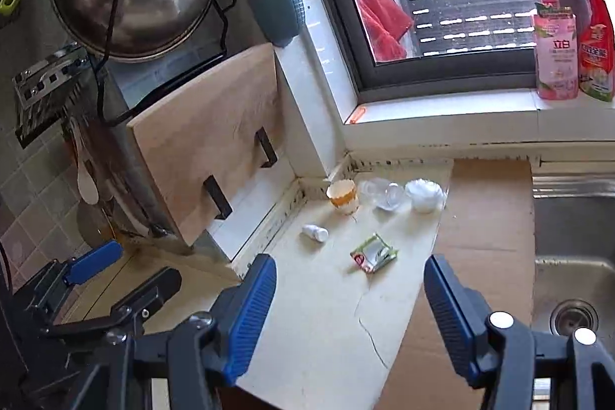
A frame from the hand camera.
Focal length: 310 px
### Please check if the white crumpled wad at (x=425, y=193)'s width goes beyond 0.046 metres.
yes

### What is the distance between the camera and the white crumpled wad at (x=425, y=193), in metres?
around 0.511 metres

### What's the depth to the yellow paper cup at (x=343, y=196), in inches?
around 22.9 inches

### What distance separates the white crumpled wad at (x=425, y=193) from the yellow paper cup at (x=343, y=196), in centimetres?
around 15.8 centimetres

